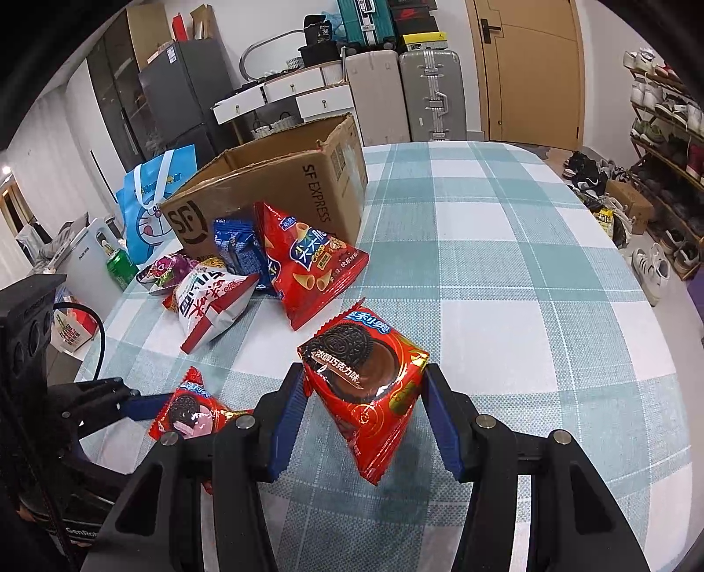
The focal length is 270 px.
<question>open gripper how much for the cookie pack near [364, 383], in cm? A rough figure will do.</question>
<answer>5</answer>
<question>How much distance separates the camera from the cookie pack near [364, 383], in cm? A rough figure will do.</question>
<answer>10</answer>
